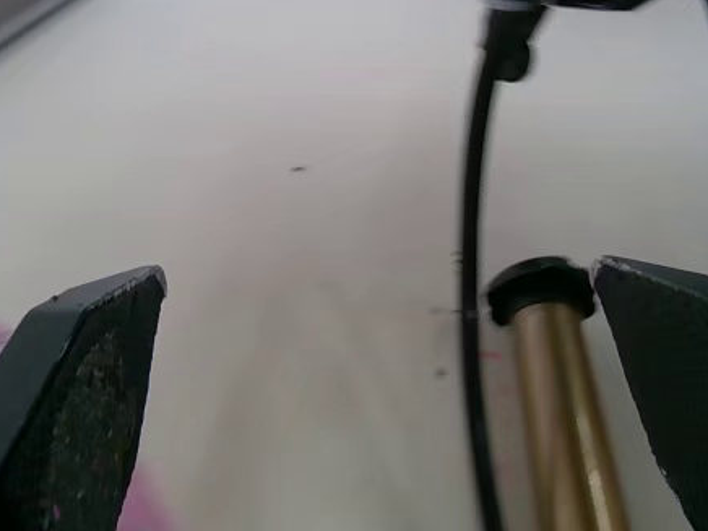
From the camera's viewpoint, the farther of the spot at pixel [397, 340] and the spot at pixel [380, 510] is the spot at pixel [397, 340].
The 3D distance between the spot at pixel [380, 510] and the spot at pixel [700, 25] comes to 49.1 cm.
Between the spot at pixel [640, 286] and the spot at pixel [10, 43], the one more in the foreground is the spot at pixel [640, 286].
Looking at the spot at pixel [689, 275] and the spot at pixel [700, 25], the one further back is the spot at pixel [700, 25].
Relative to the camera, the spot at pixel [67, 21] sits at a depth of 58.6 cm.
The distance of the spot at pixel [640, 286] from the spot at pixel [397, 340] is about 18.9 cm.
